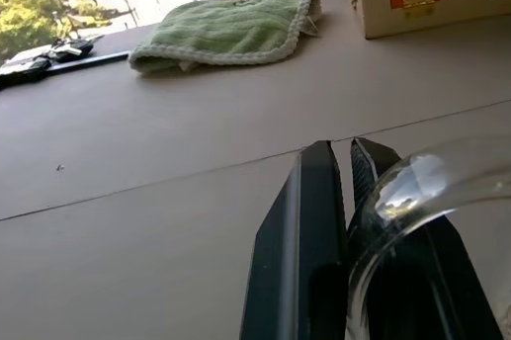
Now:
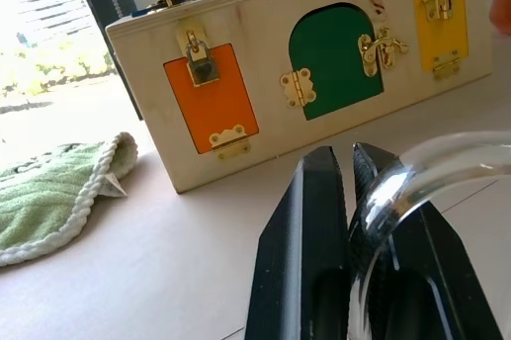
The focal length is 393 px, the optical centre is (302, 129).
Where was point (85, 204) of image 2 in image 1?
[295, 34]
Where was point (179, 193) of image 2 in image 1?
[367, 38]
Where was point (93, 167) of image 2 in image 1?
[297, 9]
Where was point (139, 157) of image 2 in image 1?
[323, 11]
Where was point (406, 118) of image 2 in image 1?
out of view
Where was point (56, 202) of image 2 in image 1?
[277, 27]
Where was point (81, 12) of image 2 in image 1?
out of view
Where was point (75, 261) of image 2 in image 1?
[293, 69]
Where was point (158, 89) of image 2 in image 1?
out of view
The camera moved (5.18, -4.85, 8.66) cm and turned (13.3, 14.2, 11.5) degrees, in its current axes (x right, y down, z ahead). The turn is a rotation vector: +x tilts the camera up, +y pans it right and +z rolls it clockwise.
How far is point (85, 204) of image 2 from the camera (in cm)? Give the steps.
Same point in image 1: (295, 34)
Lens distortion: small
Corrected for the turn = (295, 34) rotated by (-13.3, -14.2, -11.5) degrees = (187, 138)
Shift in x = 187 - 85 = 102 px
Pixels from centre = 187 - 302 = -115 px
Depth = (focal length * move right - pixels from centre * move ahead) / shift = (393 * 5.18 - (-115) * 8.66) / 102 = (2035.74 - (-995.9)) / 102 = 3031.64 / 102 = 29.7 cm
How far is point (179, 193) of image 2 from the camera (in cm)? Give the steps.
Same point in image 1: (367, 38)
Lens distortion: small
Corrected for the turn = (367, 38) rotated by (-13.3, -14.2, -11.5) degrees = (259, 130)
Shift in x = 259 - 179 = 80 px
Pixels from centre = 259 - 302 = -43 px
Depth = (focal length * move right - pixels from centre * move ahead) / shift = (393 * 5.18 - (-43) * 8.66) / 80 = (2035.74 - (-372.38)) / 80 = 2408.12 / 80 = 30.1 cm
